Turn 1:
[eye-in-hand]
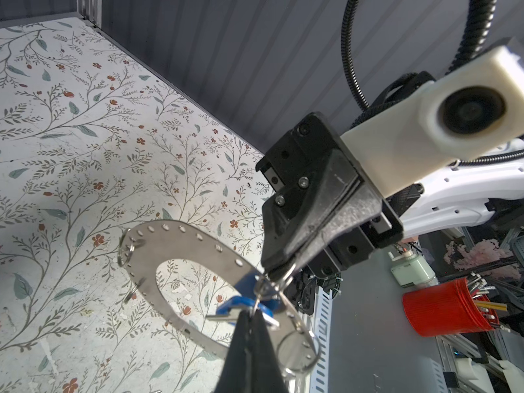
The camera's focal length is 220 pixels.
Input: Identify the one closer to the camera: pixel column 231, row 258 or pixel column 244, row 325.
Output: pixel column 244, row 325
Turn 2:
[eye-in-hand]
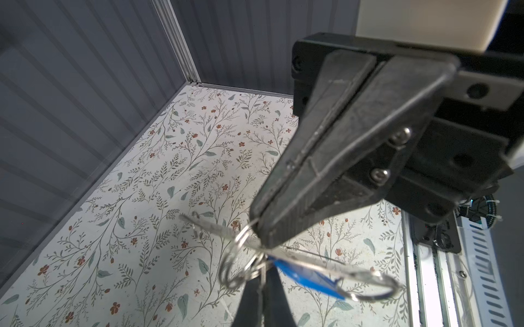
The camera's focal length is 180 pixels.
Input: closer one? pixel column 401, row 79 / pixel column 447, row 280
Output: pixel column 401, row 79
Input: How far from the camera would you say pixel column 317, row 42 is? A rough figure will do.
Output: approx. 9 cm
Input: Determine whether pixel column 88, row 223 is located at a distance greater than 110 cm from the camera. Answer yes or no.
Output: no
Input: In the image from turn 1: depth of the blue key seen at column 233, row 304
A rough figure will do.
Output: approx. 11 cm
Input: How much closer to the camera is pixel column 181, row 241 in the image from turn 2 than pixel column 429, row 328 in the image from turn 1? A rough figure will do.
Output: 21 cm
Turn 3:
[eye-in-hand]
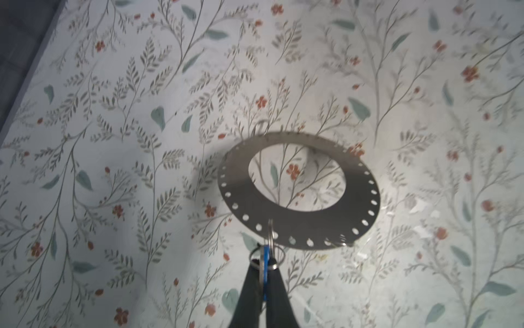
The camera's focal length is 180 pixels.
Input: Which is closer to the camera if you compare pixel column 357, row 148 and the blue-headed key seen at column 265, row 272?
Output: the blue-headed key seen at column 265, row 272
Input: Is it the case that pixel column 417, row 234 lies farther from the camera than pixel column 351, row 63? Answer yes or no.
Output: no
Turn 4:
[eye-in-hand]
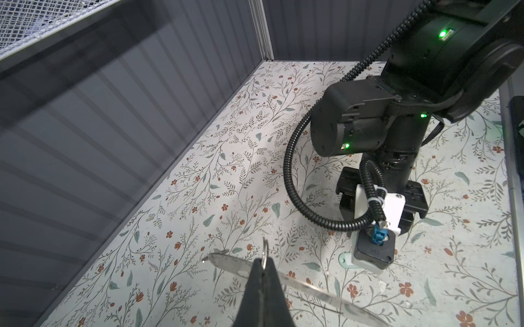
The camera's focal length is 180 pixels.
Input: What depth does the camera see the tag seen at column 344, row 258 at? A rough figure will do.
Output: approx. 31 cm
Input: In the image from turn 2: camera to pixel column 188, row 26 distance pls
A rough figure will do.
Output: approx. 61 cm
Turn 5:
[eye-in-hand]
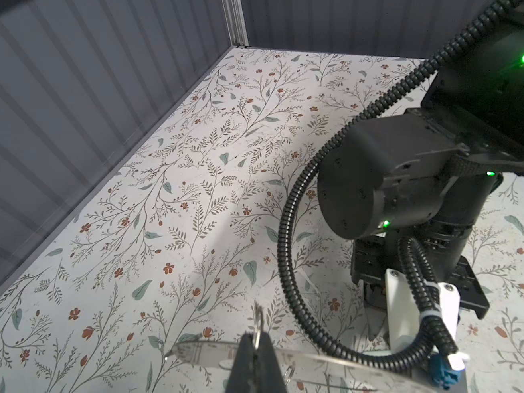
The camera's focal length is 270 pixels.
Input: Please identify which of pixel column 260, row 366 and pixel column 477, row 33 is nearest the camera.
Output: pixel column 260, row 366
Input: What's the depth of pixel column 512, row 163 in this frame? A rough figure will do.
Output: approx. 15 cm
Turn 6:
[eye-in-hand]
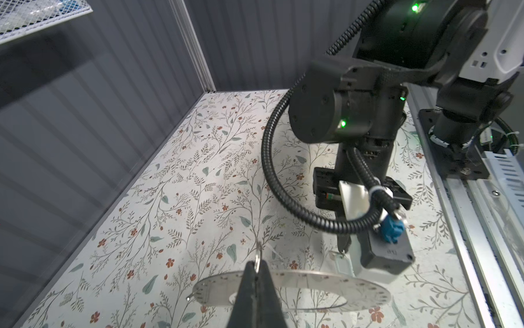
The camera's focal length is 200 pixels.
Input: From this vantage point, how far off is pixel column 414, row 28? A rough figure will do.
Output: approx. 16 cm
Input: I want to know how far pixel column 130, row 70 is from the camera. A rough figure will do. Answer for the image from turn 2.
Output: approx. 54 cm
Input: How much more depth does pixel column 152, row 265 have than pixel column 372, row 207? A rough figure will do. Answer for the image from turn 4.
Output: approx. 22 cm
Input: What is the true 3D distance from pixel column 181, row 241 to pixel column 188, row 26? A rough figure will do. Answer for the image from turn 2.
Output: approx. 63 cm
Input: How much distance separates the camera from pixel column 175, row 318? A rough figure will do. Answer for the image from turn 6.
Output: approx. 32 cm
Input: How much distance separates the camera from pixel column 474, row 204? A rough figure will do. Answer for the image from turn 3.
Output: approx. 20 cm
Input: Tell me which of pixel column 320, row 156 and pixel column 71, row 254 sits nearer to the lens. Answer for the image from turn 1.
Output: pixel column 320, row 156
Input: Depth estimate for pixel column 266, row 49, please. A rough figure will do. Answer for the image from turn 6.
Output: approx. 71 cm
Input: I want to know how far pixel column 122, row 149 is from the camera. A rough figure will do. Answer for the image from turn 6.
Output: approx. 55 cm
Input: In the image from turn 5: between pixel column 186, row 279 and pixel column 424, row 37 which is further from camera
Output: pixel column 424, row 37
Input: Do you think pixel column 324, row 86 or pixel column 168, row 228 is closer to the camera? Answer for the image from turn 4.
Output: pixel column 168, row 228
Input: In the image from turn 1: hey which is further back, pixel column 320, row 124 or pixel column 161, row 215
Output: pixel column 161, row 215
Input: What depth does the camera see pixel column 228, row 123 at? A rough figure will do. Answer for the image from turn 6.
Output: approx. 64 cm
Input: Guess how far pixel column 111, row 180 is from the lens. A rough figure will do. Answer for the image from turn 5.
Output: approx. 53 cm
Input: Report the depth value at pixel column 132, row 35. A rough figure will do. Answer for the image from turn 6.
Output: approx. 54 cm
